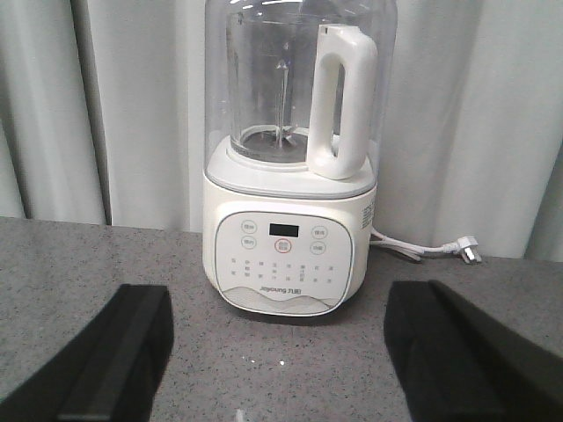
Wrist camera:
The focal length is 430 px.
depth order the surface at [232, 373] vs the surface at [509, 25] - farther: The surface at [509, 25]
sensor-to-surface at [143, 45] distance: 0.571 m
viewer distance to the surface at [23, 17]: 0.554 m
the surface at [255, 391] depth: 0.427 m
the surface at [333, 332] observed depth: 0.498 m
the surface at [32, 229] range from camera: 0.667 m
